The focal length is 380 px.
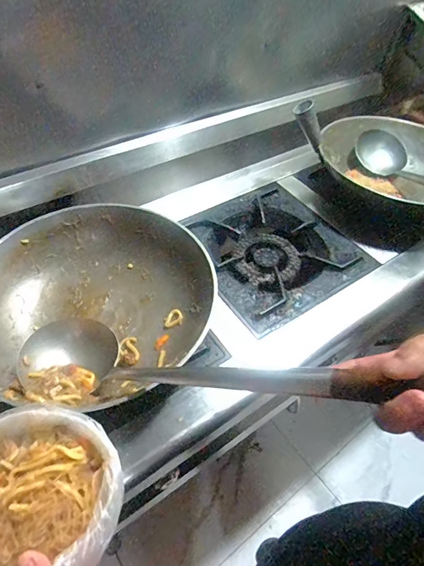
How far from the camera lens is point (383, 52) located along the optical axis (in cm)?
110.8

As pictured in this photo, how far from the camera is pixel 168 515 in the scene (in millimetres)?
1133

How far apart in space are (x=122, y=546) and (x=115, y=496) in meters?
0.923

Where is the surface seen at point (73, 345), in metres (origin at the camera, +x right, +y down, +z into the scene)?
(-0.175, 0.079, 0.476)

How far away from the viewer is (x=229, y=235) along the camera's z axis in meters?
0.744

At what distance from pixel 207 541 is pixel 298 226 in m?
0.970

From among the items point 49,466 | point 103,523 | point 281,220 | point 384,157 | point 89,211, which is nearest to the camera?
point 103,523

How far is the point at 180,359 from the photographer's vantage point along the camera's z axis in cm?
47.9

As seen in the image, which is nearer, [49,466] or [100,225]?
[49,466]

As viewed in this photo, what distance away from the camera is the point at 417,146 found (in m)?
0.893

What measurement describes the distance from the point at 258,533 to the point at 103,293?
967mm

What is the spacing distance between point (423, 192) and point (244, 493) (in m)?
1.001

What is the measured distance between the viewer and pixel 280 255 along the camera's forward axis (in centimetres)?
73.5

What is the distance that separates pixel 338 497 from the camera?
1.190 m

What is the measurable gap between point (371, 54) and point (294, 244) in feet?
2.628

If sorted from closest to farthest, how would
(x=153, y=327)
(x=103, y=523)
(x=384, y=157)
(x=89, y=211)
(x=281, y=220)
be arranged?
1. (x=103, y=523)
2. (x=153, y=327)
3. (x=89, y=211)
4. (x=281, y=220)
5. (x=384, y=157)

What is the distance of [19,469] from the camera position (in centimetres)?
35.8

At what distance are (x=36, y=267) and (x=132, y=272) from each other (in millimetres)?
146

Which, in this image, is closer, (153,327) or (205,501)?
(153,327)

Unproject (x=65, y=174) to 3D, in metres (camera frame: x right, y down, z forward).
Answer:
(-0.388, -0.287, 0.998)

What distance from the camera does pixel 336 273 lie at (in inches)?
26.41

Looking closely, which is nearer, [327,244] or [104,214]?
[104,214]

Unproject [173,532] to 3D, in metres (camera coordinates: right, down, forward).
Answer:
(-0.113, 0.739, 1.117)
